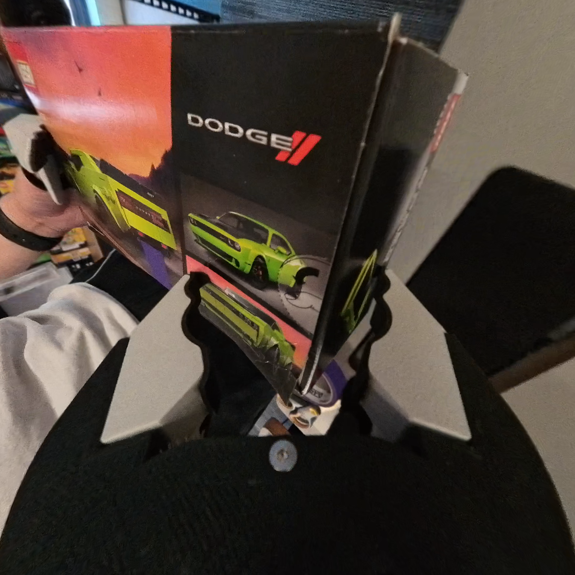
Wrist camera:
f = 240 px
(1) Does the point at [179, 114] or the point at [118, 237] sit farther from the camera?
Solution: The point at [118, 237]
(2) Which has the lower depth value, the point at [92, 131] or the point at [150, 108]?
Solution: The point at [150, 108]
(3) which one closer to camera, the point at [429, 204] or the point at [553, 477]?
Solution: The point at [429, 204]
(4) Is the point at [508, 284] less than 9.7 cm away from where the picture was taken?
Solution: Nope
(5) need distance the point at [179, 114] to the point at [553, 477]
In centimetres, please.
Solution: 38.6 cm
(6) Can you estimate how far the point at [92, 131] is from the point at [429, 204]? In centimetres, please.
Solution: 23.2 cm
